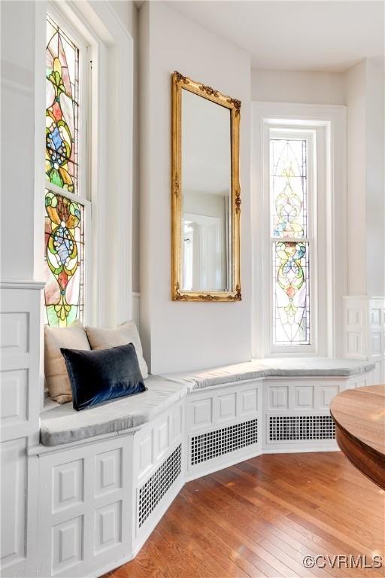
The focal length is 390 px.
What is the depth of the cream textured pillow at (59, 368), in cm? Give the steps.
Edge pixels: (67, 326), (67, 402)
Real size ≈ 37.1 cm
Size in the image = 402 - 326 = 76 px
Distance = focal length * real size / size in the image = 390 * 37.1 / 76 = 190.4 cm
